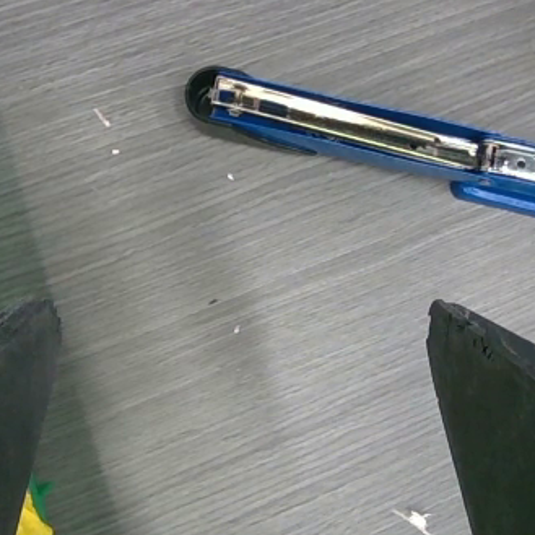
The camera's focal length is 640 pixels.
> Is the blue stapler right of the gripper or left of it?
Right for the blue stapler.
> After going 96 millimetres forward, am I still short of the blue stapler? (yes/no)
Yes
